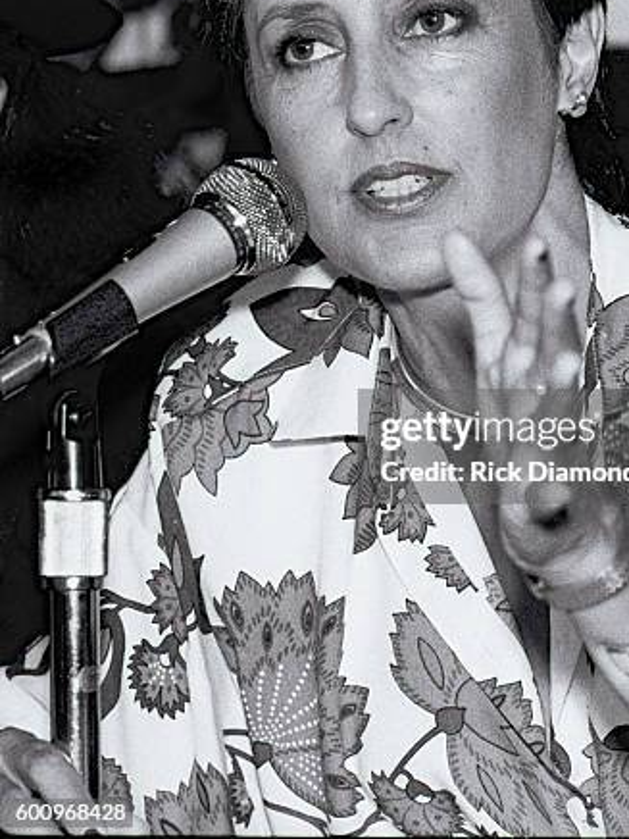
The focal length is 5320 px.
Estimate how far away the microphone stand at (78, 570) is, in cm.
223.1
